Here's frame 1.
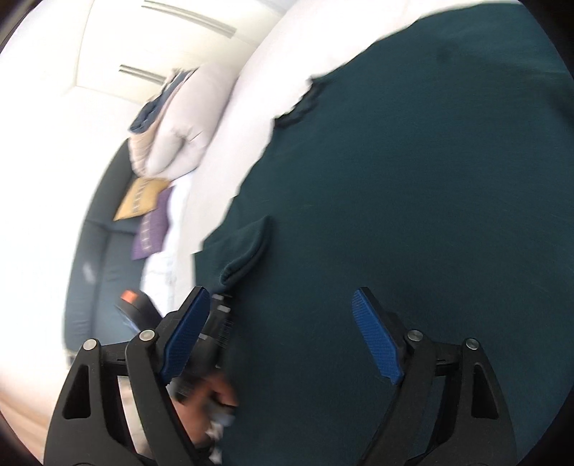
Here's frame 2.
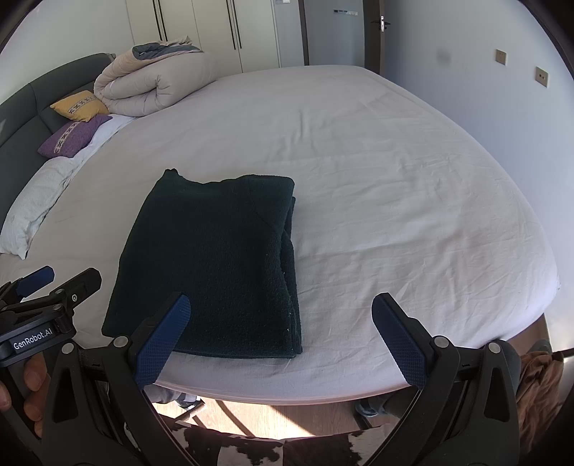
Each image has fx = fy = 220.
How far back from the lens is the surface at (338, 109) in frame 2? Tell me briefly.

Estimated at 48.4 cm.

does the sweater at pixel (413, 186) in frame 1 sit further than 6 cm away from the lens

Yes

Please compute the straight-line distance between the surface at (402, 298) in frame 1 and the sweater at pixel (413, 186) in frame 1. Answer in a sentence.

I get 6.9 cm.

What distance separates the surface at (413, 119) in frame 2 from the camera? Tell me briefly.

Maybe 42.5 cm.

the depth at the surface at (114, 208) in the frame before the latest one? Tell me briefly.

Depth: 150.2 cm.

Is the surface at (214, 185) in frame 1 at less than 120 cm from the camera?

Yes

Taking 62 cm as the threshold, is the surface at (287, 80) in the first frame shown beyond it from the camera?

No

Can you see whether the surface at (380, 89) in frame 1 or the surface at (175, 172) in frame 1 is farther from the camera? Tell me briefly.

The surface at (175, 172) in frame 1, I'd say.

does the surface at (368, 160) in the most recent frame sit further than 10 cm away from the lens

Yes

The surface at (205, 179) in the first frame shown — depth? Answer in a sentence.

I'd estimate 72.8 cm.

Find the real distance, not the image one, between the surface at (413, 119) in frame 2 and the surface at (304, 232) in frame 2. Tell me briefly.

46.0 cm

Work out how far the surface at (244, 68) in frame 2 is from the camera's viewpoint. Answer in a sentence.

The depth is 181.9 cm.

